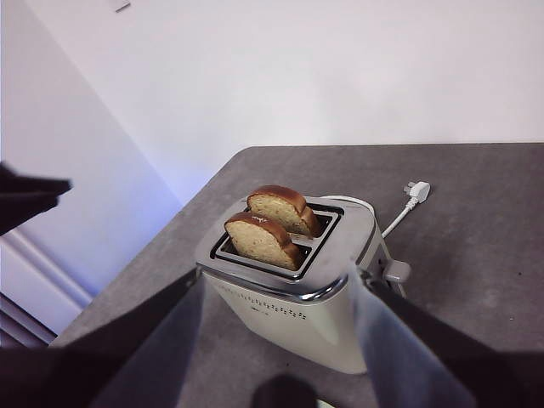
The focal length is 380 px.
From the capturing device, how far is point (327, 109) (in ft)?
3.00

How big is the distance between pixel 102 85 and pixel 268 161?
736mm

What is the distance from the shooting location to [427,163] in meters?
0.77

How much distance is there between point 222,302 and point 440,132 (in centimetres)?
55.5

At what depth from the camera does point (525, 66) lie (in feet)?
2.03

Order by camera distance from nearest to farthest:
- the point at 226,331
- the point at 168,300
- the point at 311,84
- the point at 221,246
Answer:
the point at 168,300 → the point at 221,246 → the point at 226,331 → the point at 311,84

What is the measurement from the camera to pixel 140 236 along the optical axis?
1534 mm

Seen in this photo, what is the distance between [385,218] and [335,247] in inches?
11.88

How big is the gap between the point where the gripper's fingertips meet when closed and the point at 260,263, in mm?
333

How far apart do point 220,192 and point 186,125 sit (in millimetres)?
350

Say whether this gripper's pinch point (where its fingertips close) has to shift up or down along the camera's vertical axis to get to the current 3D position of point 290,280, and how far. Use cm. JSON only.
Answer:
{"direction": "down", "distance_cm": 6.1}

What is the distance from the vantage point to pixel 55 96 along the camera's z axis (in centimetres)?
125.5

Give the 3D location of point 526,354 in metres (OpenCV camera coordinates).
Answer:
(0.039, 0.024, 0.060)

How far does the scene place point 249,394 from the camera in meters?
0.55

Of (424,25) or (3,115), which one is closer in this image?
(424,25)

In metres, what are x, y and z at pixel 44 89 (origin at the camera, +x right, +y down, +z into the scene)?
(-0.748, -0.362, 1.228)

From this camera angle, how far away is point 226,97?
1065 millimetres

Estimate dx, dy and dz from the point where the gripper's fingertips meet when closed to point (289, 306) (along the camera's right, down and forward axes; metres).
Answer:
(0.012, 0.089, 0.292)

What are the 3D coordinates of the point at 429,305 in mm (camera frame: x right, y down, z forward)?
(211, 144, 538)

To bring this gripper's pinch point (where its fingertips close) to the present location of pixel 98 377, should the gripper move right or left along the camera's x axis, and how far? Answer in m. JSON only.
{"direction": "left", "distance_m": 0.031}

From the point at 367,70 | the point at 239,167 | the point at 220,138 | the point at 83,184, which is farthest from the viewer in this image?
the point at 83,184

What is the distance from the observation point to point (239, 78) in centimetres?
99.1

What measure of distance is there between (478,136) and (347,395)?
549 millimetres

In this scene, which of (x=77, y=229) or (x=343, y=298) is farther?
(x=77, y=229)

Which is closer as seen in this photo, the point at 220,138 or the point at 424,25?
the point at 424,25

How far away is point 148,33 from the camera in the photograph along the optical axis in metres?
1.04

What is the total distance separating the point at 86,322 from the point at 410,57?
85.3 centimetres
